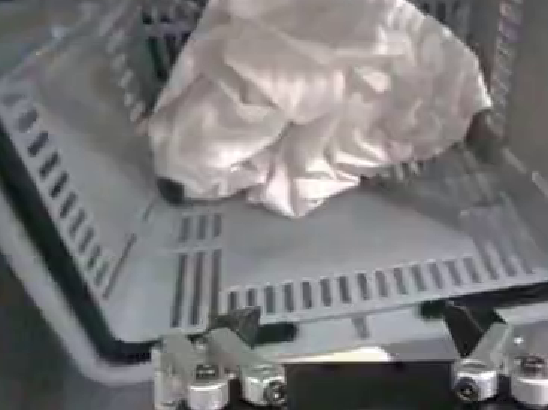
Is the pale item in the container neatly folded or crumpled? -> Crumpled
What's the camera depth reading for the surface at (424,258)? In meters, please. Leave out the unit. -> 0.440
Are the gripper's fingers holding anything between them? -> No, the gripper's fingers are apart and not holding anything.
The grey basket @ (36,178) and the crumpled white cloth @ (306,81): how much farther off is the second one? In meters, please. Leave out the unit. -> 0.090
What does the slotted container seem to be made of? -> It seems to be made of grey plastic.
